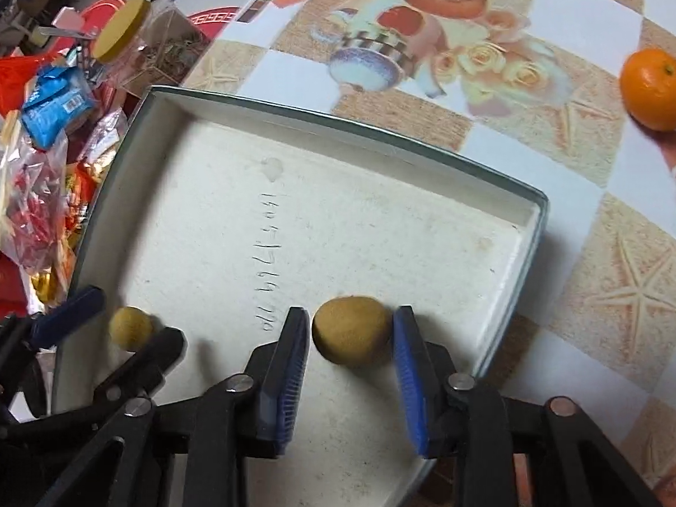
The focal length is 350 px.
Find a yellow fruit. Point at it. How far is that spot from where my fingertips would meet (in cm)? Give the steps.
Where the fingertips would meet: pixel (351, 326), depth ≈ 12.9 cm
Yellow fruit: pixel (352, 328), depth ≈ 11.4 cm
Forward = object depth − fingertip depth = 11.4 − 12.9 = -1.5 cm
Right of the fingertips ≈ 0.0 cm
Down from the fingertips ≈ -0.4 cm
Total distance = √(forward² + right² + down²) = √((-1.5)² + 0.0² + (-0.4)²) = 1.6 cm
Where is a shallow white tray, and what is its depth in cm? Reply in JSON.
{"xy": [233, 211], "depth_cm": 16.4}
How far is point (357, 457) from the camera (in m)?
0.12
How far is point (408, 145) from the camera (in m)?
0.11
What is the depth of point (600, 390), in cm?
10.0
